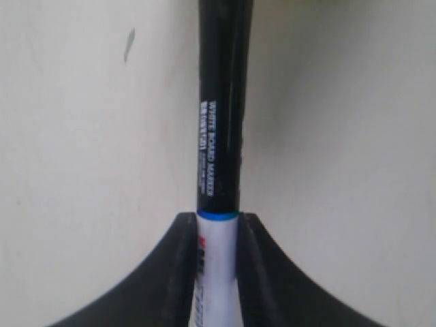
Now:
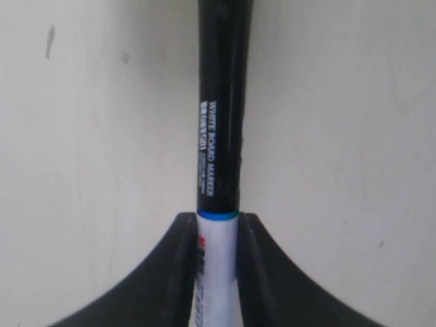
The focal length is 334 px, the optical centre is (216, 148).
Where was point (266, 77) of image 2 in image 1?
[337, 94]
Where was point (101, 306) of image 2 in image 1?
on the gripper
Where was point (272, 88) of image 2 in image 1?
[343, 105]
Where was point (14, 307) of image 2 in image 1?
[58, 310]
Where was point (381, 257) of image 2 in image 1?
out of view
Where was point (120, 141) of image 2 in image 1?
[184, 149]
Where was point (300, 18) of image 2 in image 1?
[377, 38]
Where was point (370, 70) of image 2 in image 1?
out of view
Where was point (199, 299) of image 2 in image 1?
moved
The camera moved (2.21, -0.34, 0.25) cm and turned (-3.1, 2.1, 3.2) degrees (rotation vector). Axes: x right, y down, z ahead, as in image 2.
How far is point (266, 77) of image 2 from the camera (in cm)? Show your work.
Match in image 1: (337, 94)
Lens distortion: small
With the camera's turn undone = (337, 94) rotated by (3.1, -2.1, -3.2) degrees = (321, 70)
Parallax in x = 321 − 266 = 55 px
Pixels from centre = 321 − 216 = 105 px
Depth = (focal length × move right − pixels from centre × move ahead) / parallax = (334 × 2.21 − 105 × 0.25) / 55 = (738.14 − 26.25) / 55 = 711.89 / 55 = 12.9 cm
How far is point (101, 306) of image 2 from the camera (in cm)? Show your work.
Match in image 1: it moves with the camera, so can't triangulate
Depth ≈ 6.4 cm
